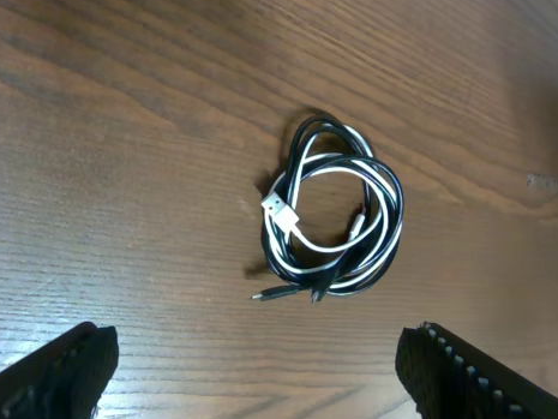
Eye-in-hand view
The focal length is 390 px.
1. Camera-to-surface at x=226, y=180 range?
About 255 millimetres.
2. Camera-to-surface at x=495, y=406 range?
About 66 millimetres.
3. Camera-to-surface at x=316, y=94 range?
About 282 millimetres.
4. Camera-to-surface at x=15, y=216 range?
About 197 millimetres.
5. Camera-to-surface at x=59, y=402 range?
About 74 millimetres.
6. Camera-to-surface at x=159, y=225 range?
About 237 millimetres.
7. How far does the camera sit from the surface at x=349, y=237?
About 306 millimetres.
